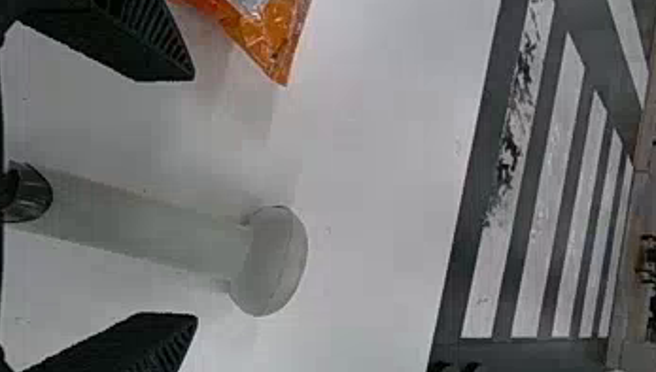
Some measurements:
Taking depth into account, what's the distance between the spot at (x=638, y=131) and the spot at (x=33, y=97)?
(A) 3.551 metres (B) 6.526 metres (C) 1.052 metres (D) 1.933 metres
(B)
Tell me which of the spot at (x=331, y=289) and the spot at (x=93, y=193) is more distant from the lens.
(A) the spot at (x=93, y=193) (B) the spot at (x=331, y=289)
(B)
Please tell me the depth of the spot at (x=638, y=131) as seen from the camera.
(A) 5.158 metres (B) 19.724 metres (C) 10.087 metres (D) 2.638 metres
(A)
Is it the case that the spot at (x=33, y=97) is closer to the camera than the spot at (x=524, y=119)?
(A) Yes (B) No
(A)
